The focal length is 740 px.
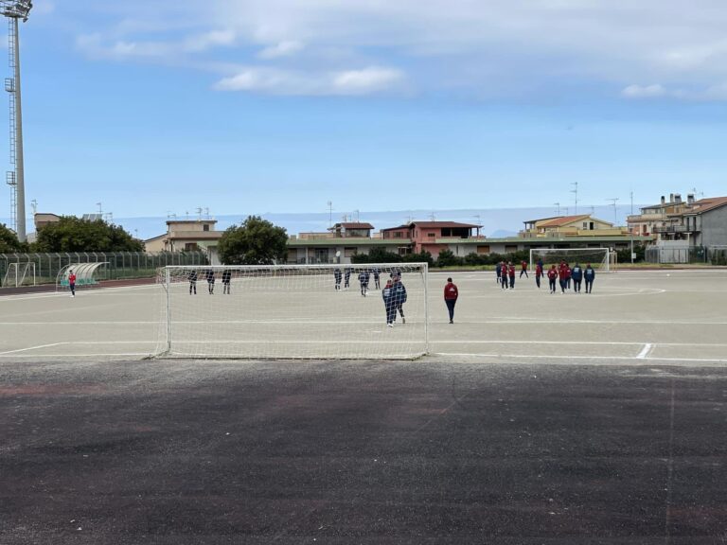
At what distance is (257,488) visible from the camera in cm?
702

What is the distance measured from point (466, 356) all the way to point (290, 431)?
23.7 ft

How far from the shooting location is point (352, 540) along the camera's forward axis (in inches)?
226

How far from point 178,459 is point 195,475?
686 mm

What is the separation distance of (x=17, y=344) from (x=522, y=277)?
148 ft

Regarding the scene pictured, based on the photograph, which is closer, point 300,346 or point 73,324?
point 300,346

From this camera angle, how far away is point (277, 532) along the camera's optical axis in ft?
19.4

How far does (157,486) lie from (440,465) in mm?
2828

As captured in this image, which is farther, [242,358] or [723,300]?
[723,300]

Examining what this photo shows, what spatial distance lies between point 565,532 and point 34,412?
7.84 meters

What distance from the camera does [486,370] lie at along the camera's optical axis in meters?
13.7

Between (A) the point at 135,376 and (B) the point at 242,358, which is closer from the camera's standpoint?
(A) the point at 135,376

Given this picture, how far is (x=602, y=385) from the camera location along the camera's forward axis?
12.0 m

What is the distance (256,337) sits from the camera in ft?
65.6

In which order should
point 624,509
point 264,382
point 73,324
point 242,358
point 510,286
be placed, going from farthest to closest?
1. point 510,286
2. point 73,324
3. point 242,358
4. point 264,382
5. point 624,509

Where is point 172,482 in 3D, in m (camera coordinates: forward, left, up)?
(7.28, 1.87, -2.05)

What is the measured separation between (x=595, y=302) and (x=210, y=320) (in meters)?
16.8

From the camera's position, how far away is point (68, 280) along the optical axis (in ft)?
152

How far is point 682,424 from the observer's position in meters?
9.23

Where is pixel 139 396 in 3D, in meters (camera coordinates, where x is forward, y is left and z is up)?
(11.63, 3.51, -1.95)

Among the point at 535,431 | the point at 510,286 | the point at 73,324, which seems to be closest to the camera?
the point at 535,431

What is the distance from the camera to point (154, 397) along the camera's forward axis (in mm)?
11570

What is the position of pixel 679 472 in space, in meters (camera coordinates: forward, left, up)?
(7.32, -3.11, -1.97)
